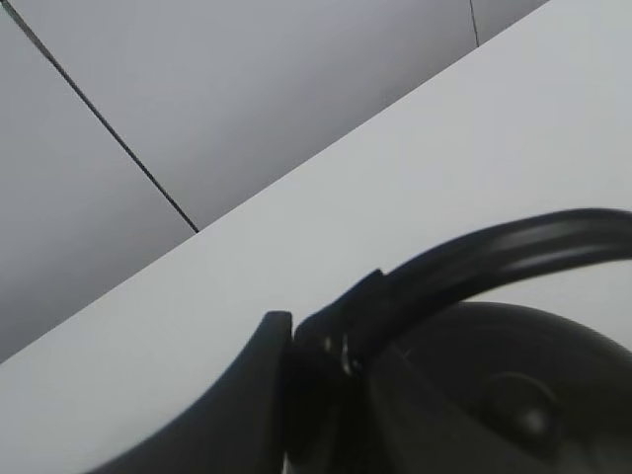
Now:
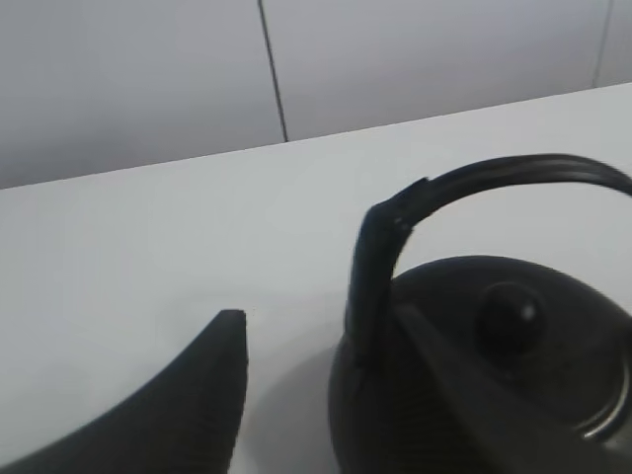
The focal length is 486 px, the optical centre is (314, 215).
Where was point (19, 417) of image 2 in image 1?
out of view
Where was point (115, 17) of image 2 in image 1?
out of view
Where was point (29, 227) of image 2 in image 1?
out of view
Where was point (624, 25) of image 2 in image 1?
out of view
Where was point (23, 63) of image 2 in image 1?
out of view
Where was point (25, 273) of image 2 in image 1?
out of view
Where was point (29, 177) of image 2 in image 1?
out of view
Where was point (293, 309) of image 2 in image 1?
out of view
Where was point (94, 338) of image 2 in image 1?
out of view
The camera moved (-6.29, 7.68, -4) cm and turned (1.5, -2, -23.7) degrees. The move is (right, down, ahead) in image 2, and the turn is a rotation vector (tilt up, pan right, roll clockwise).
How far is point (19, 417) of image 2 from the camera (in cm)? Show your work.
In image 1: out of view, so can't triangulate
Estimated depth: about 26.1 cm
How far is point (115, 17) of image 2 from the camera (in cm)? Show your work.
In image 1: out of view, so can't triangulate
Estimated depth: about 46.8 cm
